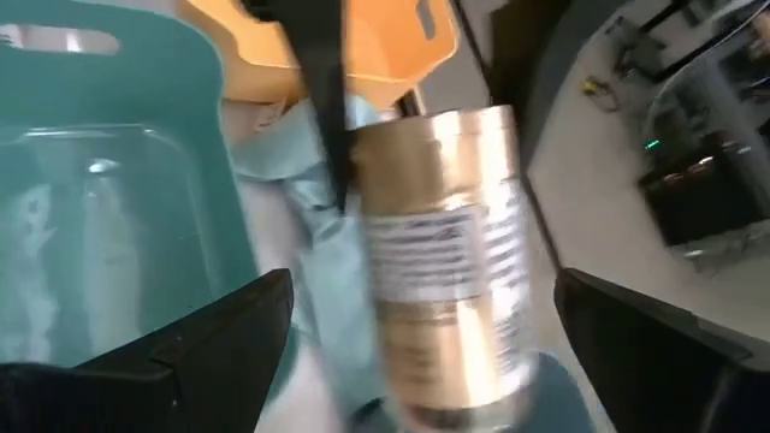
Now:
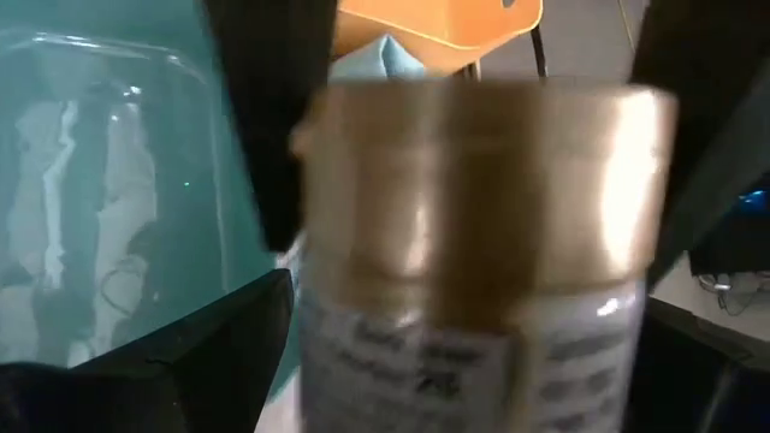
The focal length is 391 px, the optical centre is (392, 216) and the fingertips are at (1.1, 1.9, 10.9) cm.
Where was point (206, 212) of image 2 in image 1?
[193, 260]
